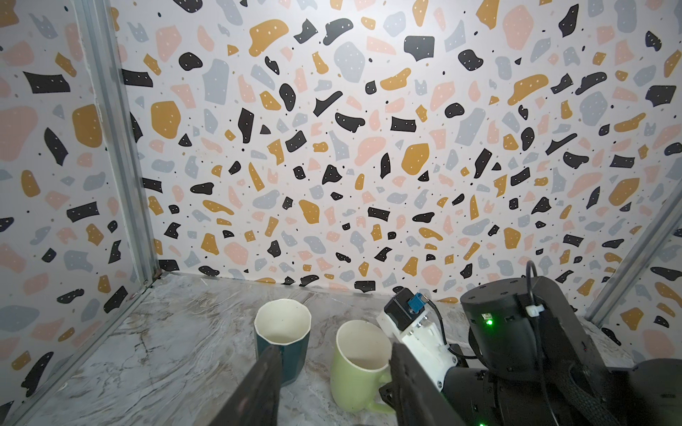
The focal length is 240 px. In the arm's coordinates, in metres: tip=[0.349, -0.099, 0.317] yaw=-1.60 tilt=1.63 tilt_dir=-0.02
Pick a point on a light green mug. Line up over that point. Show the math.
Light green mug: at (361, 371)
Where the gripper would land: below the picture
Offset right in the picture ~ 0.068 m
Offset up in the picture ~ 0.147 m
Picture right, in the arm's axes = (cos(yaw), sin(yaw)) = (cos(-1.60), sin(-1.60)) = (-0.029, -1.000)
Picture up, in the arm's axes = (-sin(yaw), cos(yaw)) = (1.000, -0.029)
Move = offset right * picture right + offset up * picture up = 0.068 * (-0.029, -1.000) + 0.147 * (1.000, -0.029) = (0.145, -0.072) m
New position = tip + move = (0.349, -0.099) + (0.145, -0.072) = (0.494, -0.171) m
Distance to move = sqrt(0.145**2 + (-0.072)**2) = 0.162 m
Lined up already (within 0.02 m)? 0.162 >= 0.02, so no
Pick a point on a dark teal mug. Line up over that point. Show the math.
Dark teal mug: at (282, 317)
Where the gripper would land: below the picture
Offset right in the picture ~ -0.050 m
Offset up in the picture ~ 0.244 m
Picture right, in the arm's axes = (cos(yaw), sin(yaw)) = (cos(-1.60), sin(-1.60)) = (-0.029, -1.000)
Picture up, in the arm's axes = (-sin(yaw), cos(yaw)) = (1.000, -0.029)
Move = offset right * picture right + offset up * picture up = -0.050 * (-0.029, -1.000) + 0.244 * (1.000, -0.029) = (0.245, 0.043) m
New position = tip + move = (0.349, -0.099) + (0.245, 0.043) = (0.594, -0.056) m
Distance to move = sqrt(0.245**2 + 0.043**2) = 0.249 m
Lined up already (within 0.02 m)? 0.249 >= 0.02, so no
